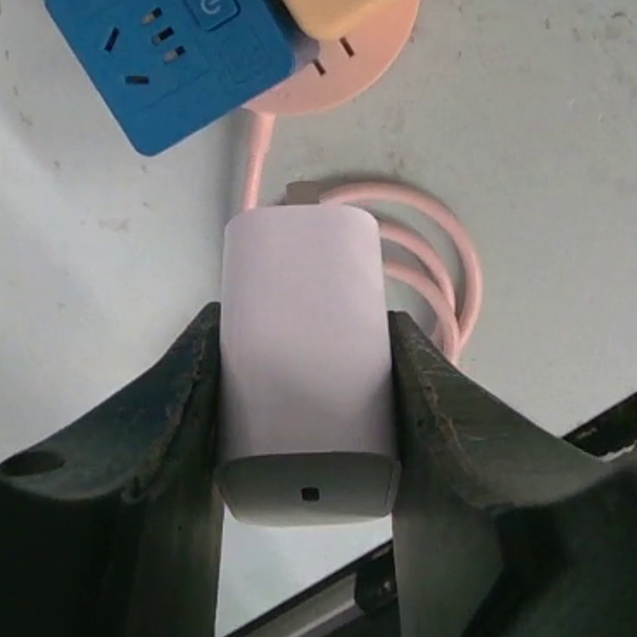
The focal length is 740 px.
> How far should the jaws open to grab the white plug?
26mm.
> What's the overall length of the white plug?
53mm.
